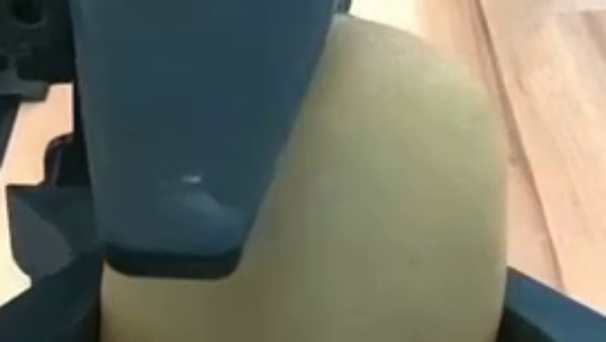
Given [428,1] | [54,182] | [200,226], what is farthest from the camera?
[428,1]

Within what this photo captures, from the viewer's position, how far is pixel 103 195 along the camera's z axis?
0.201 ft

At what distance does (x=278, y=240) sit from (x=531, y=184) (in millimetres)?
381

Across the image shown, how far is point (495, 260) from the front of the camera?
0.270 ft

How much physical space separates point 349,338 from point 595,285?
1.142 ft

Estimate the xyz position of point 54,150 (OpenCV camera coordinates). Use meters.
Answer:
(-0.057, -0.005, 0.162)

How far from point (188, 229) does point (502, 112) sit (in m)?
0.43

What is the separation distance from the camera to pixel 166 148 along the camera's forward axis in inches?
2.44

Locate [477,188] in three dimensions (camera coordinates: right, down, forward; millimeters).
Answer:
(18, 2, 80)

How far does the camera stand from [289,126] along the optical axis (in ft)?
0.22

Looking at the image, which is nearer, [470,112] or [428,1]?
[470,112]

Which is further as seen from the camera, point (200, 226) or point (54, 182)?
point (54, 182)

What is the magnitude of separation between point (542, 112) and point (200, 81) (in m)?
0.43

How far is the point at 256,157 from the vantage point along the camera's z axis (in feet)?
0.21

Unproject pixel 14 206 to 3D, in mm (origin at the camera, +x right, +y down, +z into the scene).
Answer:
(-60, 8, 146)

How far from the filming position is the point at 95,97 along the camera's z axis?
0.06m

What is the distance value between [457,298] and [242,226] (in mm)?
27

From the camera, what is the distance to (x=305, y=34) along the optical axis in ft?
0.23

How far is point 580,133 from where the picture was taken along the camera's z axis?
1.485 ft

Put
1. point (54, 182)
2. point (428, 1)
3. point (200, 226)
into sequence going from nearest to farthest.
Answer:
point (200, 226) → point (54, 182) → point (428, 1)

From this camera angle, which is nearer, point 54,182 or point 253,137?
point 253,137

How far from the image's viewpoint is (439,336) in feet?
0.26

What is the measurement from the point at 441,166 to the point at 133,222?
0.110 feet
